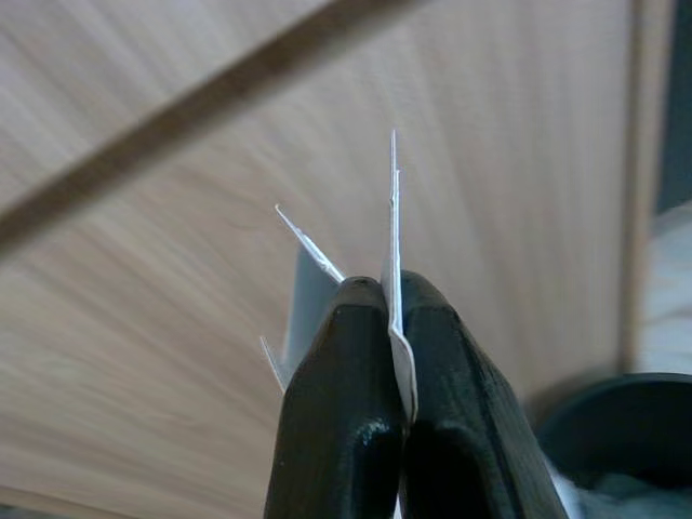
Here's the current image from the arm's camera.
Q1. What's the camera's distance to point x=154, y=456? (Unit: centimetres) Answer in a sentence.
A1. The camera sees point x=154, y=456 at a depth of 40.2 cm.

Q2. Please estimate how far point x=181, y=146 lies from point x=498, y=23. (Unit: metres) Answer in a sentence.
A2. Point x=181, y=146 and point x=498, y=23 are 0.170 m apart.

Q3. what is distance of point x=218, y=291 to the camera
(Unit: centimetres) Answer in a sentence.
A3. Looking through the camera, point x=218, y=291 is about 29.0 cm away.

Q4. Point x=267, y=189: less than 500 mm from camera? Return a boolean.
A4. True

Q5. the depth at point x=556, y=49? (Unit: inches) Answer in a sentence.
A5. Point x=556, y=49 lies at roughly 9.2 in from the camera.

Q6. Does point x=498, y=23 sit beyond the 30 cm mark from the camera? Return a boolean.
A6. False

